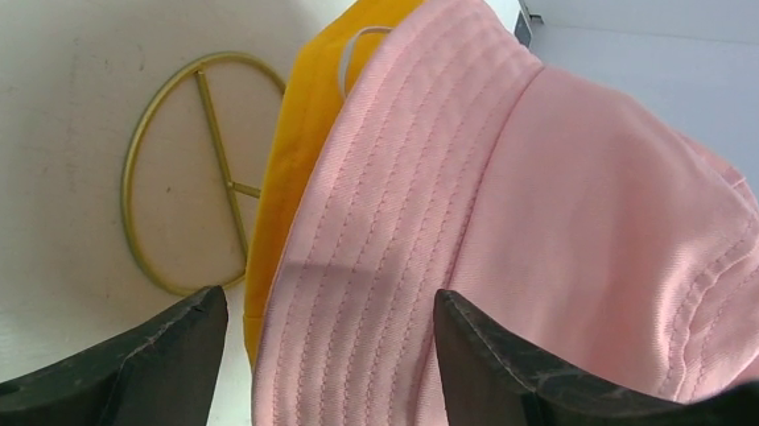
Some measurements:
**If a right-to-left scan line sweeps across the photo, does it pass the gripper after or before the pink hat?**
after

**Suppose the gripper grabbed at its current spot and missed the pink hat; from the camera's view, was the pink hat to the right or left of the miss?**
right

